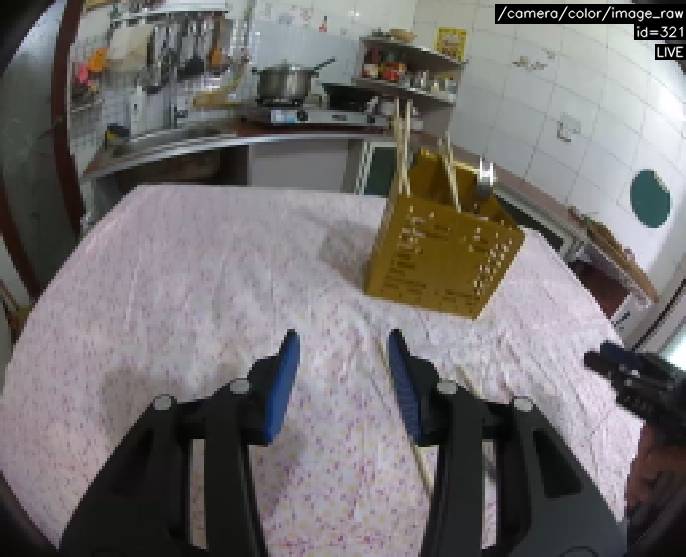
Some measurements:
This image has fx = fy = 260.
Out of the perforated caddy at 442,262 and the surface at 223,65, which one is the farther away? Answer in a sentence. The surface at 223,65 is deeper.
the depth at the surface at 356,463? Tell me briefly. Approximately 16.4 cm.
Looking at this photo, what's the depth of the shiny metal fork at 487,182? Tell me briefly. Roughly 27.5 cm.
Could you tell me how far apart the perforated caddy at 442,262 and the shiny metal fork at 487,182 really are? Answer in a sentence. I'd say 12.1 cm.
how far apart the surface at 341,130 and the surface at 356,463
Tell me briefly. Roughly 121.6 cm in a straight line.
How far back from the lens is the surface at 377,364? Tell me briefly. Close to 23.8 cm.
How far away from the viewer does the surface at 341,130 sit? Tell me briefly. Somewhere near 108.1 cm.
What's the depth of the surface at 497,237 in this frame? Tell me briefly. Roughly 23.9 cm.
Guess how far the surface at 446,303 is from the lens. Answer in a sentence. I'd say 30.0 cm.
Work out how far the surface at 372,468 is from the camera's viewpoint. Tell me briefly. Roughly 16.2 cm.
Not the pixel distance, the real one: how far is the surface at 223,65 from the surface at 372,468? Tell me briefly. 151.3 cm
